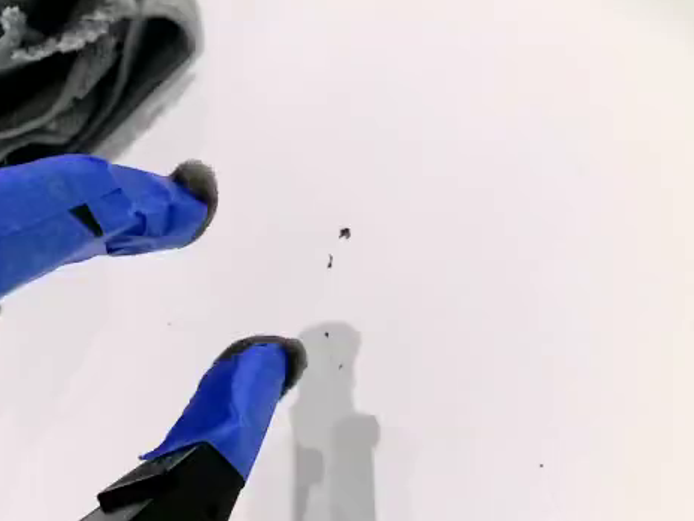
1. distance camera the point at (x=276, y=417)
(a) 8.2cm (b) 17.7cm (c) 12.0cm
(b)
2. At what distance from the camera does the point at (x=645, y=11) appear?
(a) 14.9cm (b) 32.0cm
(a)
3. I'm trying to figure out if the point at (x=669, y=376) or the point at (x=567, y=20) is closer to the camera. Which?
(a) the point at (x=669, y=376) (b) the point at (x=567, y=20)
(a)
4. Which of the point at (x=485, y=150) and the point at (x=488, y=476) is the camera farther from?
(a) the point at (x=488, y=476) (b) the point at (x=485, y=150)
(b)
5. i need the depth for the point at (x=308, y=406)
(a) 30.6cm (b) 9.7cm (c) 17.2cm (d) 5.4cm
(c)
